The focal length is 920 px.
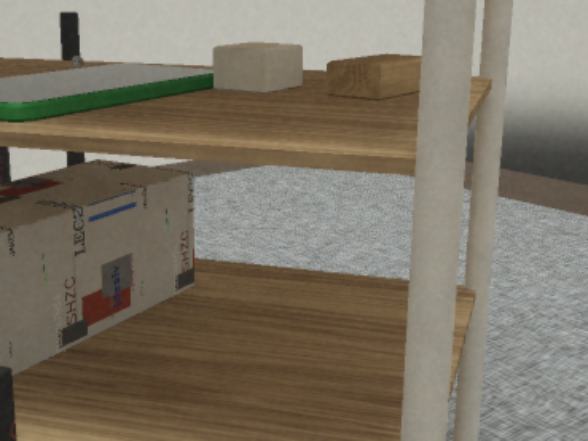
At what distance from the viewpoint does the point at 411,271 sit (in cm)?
32.3

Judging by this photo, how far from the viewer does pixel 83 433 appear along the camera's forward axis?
1.316 ft

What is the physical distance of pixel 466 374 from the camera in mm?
611

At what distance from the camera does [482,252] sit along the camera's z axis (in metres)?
0.588

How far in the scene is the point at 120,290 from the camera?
523 millimetres

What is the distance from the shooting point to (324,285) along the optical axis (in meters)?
0.599

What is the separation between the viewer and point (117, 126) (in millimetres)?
373

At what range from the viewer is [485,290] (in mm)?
595

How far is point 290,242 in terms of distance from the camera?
1.188 metres
